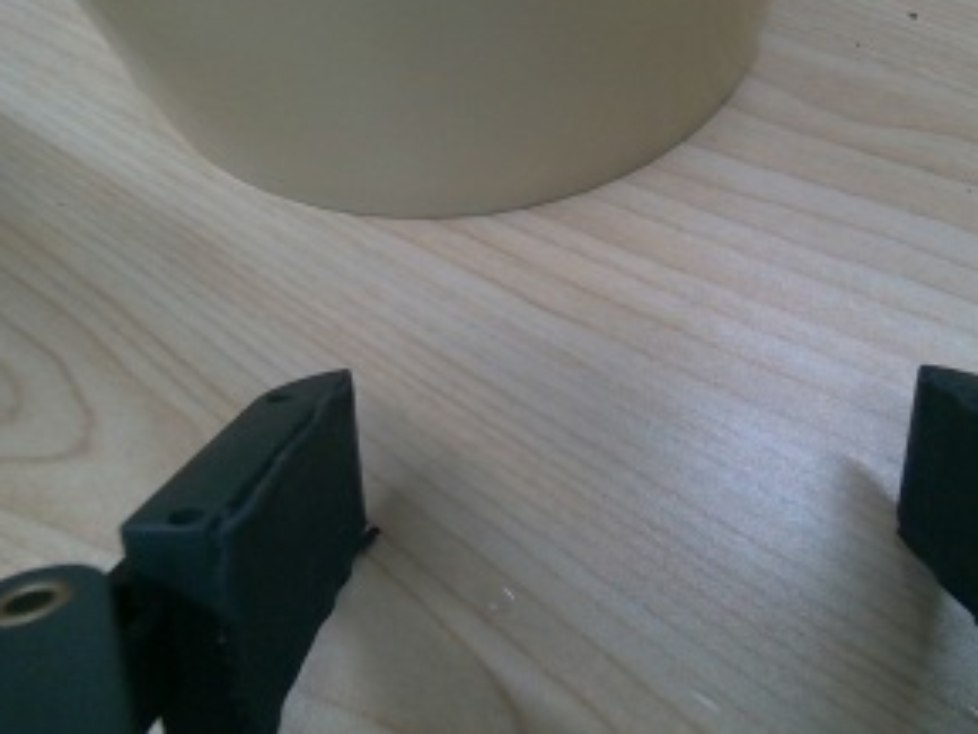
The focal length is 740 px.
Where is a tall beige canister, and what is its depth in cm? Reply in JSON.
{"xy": [401, 82], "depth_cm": 10.2}
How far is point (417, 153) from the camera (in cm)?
11.4
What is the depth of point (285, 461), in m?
0.07
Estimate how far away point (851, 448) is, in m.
0.11
